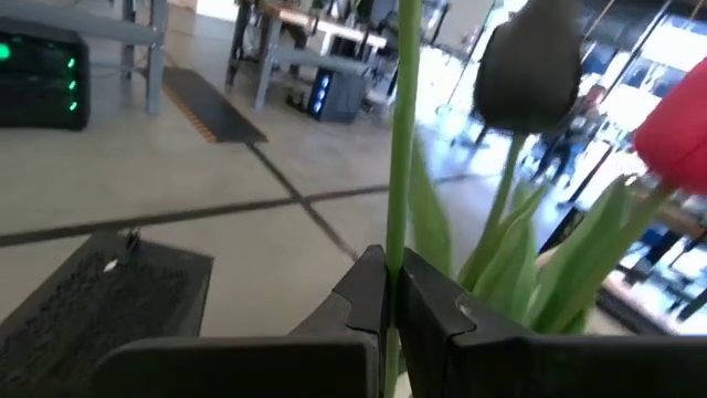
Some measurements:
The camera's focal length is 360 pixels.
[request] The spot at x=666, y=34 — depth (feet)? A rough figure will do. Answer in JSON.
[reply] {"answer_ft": 11}
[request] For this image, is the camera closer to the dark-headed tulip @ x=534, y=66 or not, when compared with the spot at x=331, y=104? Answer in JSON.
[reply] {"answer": true}
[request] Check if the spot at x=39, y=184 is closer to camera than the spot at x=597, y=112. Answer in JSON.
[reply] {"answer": true}
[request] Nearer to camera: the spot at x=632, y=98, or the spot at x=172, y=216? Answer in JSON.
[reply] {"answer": "spot at x=172, y=216"}
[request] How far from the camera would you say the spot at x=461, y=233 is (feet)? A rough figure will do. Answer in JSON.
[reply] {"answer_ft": 8}
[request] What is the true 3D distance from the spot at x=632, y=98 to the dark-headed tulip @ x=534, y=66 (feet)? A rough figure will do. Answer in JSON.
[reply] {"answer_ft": 15}
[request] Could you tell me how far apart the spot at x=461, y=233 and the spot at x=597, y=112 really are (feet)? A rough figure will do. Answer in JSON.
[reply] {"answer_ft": 8}
